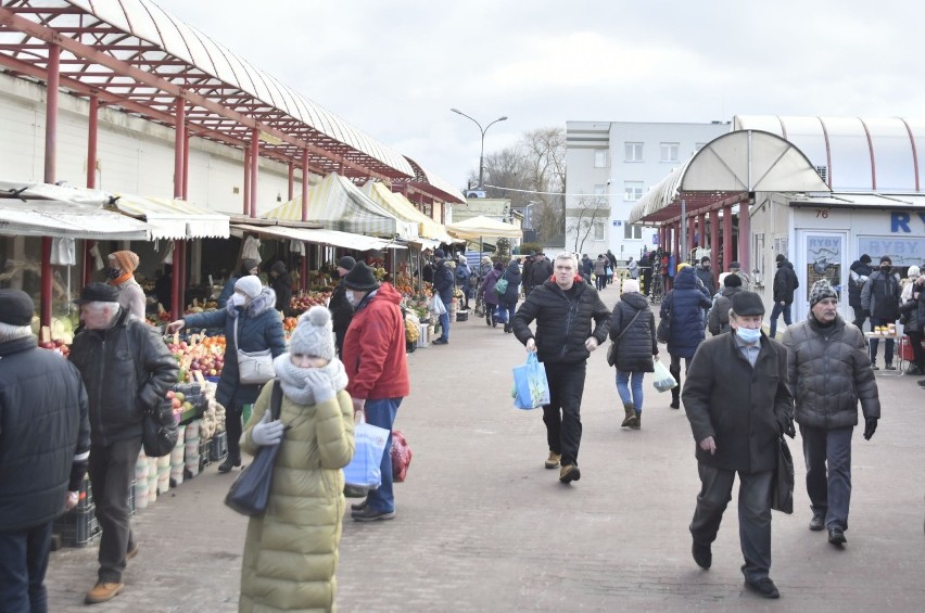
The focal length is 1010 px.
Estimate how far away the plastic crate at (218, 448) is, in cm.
907.0
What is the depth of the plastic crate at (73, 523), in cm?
647.3
